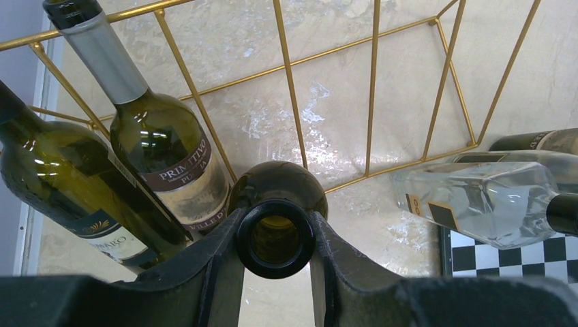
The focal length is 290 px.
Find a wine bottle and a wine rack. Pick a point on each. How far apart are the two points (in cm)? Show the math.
Wine bottle: at (496, 201), depth ≈ 23.6 cm
Wine rack: at (31, 41), depth ≈ 19.2 cm
Gap in the image plane ≈ 35.7 cm
Depth gap = 23.6 - 19.2 = 4.4 cm
Distance = √(gap in the image plane² + depth gap²) = √(35.7² + 4.4²) = 36.0 cm
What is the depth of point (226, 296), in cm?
9.8
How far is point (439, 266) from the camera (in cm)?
43.5
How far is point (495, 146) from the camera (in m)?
0.432
